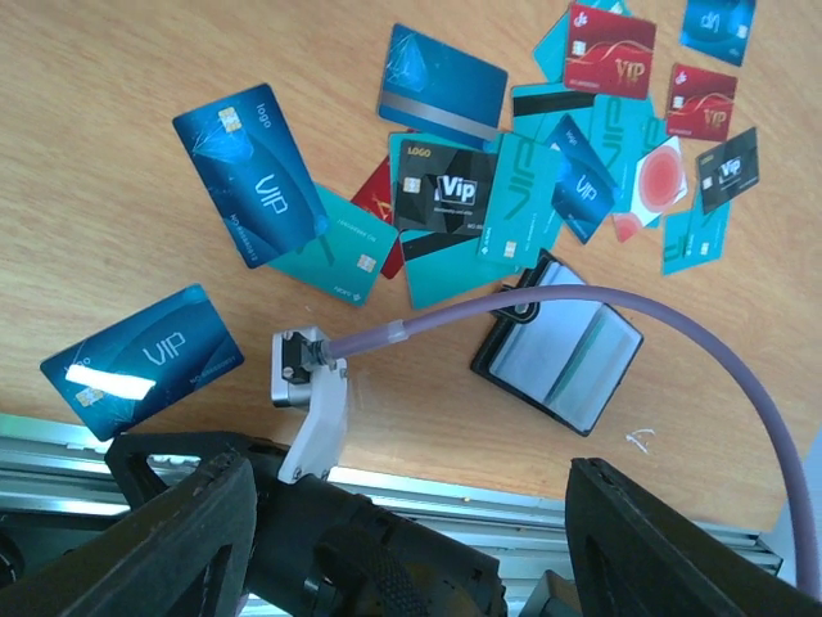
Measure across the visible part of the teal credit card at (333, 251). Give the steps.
True size ≈ 5.3 cm
Opposite edges: (315, 286), (357, 208)
Size in pixels = √((357 - 315)² + (286 - 208)²) = 89 px
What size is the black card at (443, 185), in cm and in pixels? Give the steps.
True size ≈ 5.3 cm
Opposite edges: (436, 231), (450, 147)
Size in pixels = √((450 - 436)² + (231 - 147)²) = 85 px
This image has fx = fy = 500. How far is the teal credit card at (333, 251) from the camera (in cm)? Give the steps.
Depth = focal length × true size / size in pixels = 500 × 5.3 / 89 = 29.8 cm
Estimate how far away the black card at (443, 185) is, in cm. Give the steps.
Depth = focal length × true size / size in pixels = 500 × 5.3 / 85 = 31.2 cm
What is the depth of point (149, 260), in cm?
25.7
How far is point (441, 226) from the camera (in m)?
0.327
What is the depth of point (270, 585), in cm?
21.0
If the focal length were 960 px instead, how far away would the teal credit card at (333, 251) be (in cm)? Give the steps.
Depth = focal length × true size / size in pixels = 960 × 5.3 / 89 = 57.2 cm
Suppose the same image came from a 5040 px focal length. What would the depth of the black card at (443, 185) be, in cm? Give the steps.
Depth = focal length × true size / size in pixels = 5040 × 5.3 / 85 = 314.3 cm
